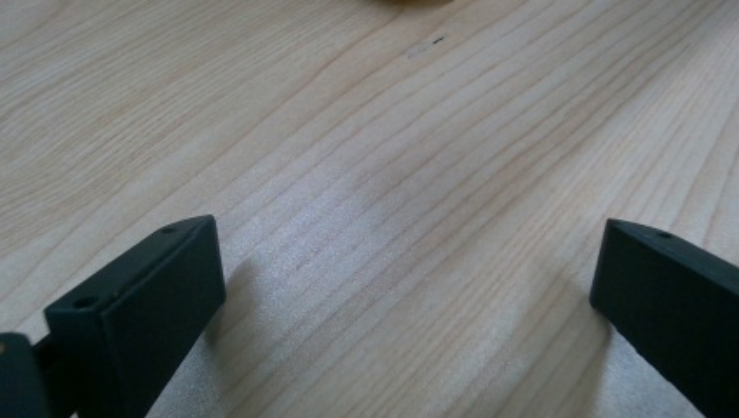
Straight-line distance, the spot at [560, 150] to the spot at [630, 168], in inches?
Roughly 0.8 in in a straight line.
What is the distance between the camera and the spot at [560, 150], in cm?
Around 11.8 cm.
